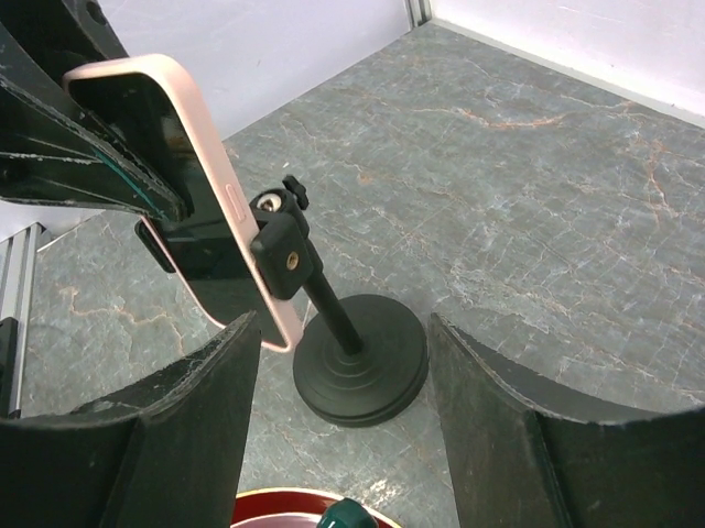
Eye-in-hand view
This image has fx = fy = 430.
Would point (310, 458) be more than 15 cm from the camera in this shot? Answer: yes
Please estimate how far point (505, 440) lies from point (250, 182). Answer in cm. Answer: 52.9 cm
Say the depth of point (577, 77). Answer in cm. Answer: 48.8 cm
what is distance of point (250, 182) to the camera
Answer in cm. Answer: 56.3 cm
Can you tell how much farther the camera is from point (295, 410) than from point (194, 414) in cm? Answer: 25.8 cm
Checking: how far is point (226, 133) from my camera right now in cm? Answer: 73.4 cm
